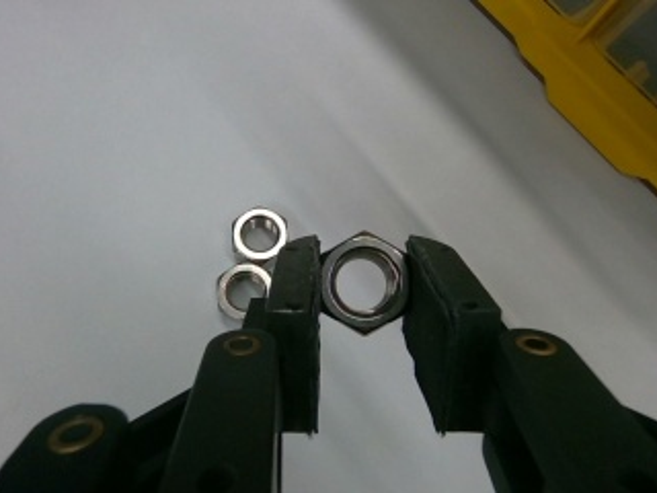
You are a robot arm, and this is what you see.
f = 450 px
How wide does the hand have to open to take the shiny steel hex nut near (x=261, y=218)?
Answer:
Roughly 2.0 cm.
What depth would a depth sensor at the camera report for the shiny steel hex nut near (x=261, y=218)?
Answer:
Roughly 17.5 cm.
